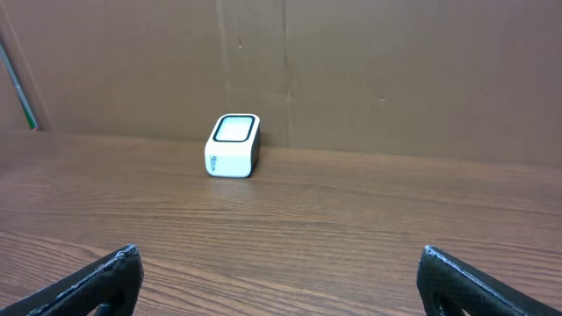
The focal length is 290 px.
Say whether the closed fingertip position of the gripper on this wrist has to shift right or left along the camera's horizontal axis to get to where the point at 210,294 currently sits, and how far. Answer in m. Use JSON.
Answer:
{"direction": "left", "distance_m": 0.073}

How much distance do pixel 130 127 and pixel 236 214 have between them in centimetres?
52.1

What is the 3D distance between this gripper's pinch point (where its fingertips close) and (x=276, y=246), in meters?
0.284

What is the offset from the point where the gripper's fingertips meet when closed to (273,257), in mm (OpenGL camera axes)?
(-6, -89, -253)

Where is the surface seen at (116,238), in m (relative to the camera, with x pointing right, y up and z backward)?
(-0.226, -0.114, -0.394)

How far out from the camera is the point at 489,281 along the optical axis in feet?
0.222

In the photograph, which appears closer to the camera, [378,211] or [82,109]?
[378,211]

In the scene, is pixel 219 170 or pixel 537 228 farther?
pixel 219 170

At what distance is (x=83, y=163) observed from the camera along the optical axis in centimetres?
62.9

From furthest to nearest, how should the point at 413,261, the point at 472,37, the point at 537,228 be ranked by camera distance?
the point at 472,37 > the point at 537,228 > the point at 413,261

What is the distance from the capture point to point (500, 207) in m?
0.417

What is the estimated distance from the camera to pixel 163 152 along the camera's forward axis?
26.26 inches

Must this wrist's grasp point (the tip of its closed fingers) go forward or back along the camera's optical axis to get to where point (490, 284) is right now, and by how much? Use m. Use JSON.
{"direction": "back", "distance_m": 0.029}

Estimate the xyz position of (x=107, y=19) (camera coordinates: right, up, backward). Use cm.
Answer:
(-40.4, 32.4, -66.7)

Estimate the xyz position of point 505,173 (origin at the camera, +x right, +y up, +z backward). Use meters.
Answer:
(0.407, -0.030, -0.506)

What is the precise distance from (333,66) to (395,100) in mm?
139

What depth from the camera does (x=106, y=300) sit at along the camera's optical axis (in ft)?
0.255

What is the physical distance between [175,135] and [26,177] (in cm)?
31.4

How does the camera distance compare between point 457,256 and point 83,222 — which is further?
point 83,222

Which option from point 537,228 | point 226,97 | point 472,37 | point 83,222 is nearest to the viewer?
point 537,228

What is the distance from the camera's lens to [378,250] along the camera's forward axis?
0.351 m

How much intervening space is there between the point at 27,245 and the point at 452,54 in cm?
72.5

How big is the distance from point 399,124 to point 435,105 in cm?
7.3

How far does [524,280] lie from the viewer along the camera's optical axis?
0.991ft

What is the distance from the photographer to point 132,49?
0.680 metres

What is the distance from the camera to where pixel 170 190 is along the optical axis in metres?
0.505

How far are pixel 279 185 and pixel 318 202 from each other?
0.271 feet
